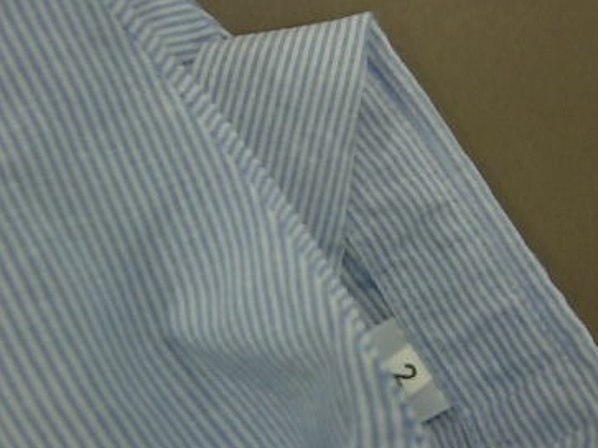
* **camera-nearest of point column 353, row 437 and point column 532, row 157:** Point column 353, row 437
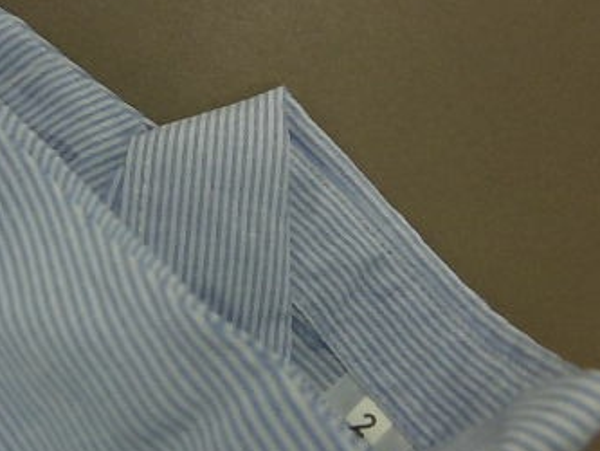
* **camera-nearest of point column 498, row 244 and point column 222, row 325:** Point column 222, row 325
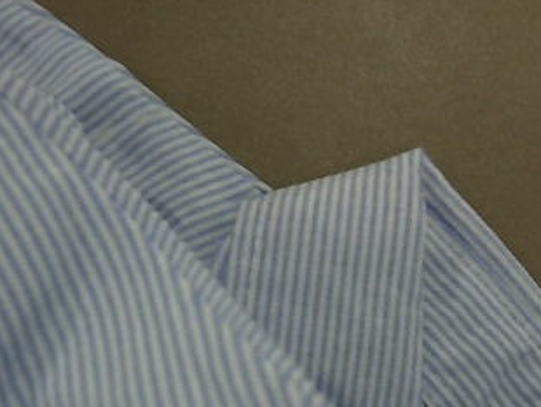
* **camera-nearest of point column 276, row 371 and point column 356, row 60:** Point column 276, row 371
